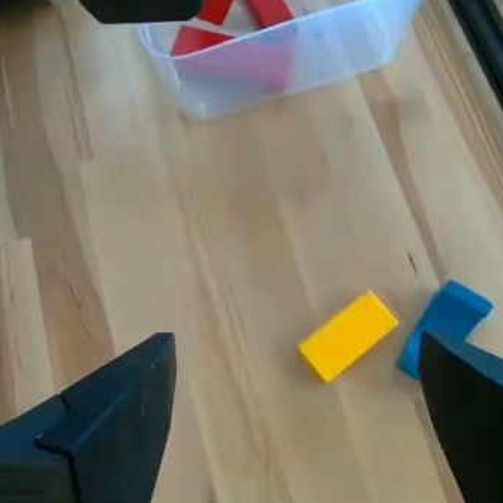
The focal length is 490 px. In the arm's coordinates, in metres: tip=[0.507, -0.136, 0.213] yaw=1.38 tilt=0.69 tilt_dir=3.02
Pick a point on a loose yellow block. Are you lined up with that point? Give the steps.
Loose yellow block: at (346, 336)
Where the gripper would land if it went straight down: (291, 405)
Offset right in the image ≈ 0.036 m
Offset up in the image ≈ 0.042 m
Image right, in the arm's axes = (cos(yaw), sin(yaw)) = (cos(1.38), sin(1.38)) = (0.190, 0.982)
Image up, in the arm's axes = (-sin(yaw), cos(yaw)) = (-0.982, 0.190)
Move = offset right · image right + offset up · image up = 0.036 · (0.190, 0.982) + 0.042 · (-0.982, 0.190) = (-0.034, 0.043) m
Target = tip + move = (0.507, -0.136) + (-0.034, 0.043) = (0.473, -0.093) m
Distance to move = √((-0.034)² + 0.043²) = 0.055 m
Lined up (within 0.02 m)? 0.055 ≥ 0.02, so no
